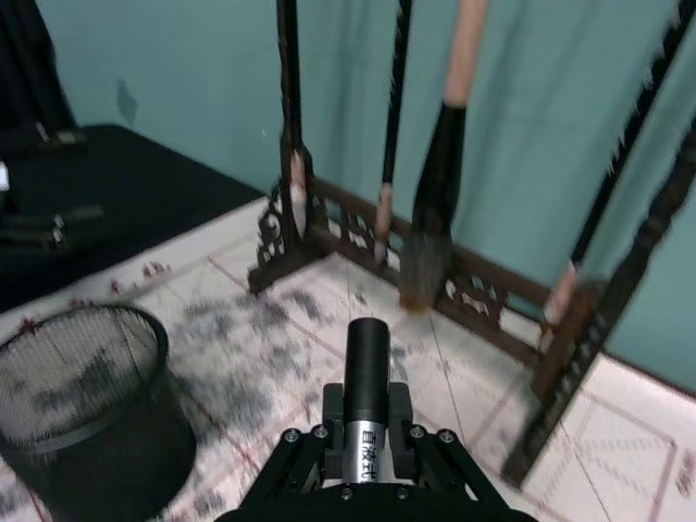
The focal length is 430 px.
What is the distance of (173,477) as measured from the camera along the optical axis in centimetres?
24.4

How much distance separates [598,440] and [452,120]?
0.234 meters

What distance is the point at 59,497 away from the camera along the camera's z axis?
0.666 feet

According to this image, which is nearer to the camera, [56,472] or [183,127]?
[56,472]

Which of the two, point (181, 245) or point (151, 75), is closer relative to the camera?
point (181, 245)

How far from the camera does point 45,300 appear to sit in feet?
1.254

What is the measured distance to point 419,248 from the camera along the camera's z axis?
257 millimetres

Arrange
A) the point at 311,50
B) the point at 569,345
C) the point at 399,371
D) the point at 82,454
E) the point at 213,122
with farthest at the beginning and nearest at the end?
the point at 213,122
the point at 311,50
the point at 399,371
the point at 569,345
the point at 82,454

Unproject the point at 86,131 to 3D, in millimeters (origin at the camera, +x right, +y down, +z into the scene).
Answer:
(-444, -223, 728)

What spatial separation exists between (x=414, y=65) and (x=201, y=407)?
0.317 meters

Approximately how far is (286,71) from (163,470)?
0.255 metres

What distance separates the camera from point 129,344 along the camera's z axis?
10.45 inches

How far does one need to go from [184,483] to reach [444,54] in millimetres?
357

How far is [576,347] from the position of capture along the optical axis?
0.751 ft

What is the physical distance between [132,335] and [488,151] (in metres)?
0.296

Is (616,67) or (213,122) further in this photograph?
(213,122)

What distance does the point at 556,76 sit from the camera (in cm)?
29.6

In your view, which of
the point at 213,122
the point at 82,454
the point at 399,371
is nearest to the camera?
the point at 82,454

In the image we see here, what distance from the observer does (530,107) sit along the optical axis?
12.39 inches

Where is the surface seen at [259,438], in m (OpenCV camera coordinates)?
(-0.057, 0.117, 0.280)

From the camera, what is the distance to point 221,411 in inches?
11.64

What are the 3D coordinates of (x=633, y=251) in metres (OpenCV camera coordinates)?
(0.135, -0.004, 0.199)
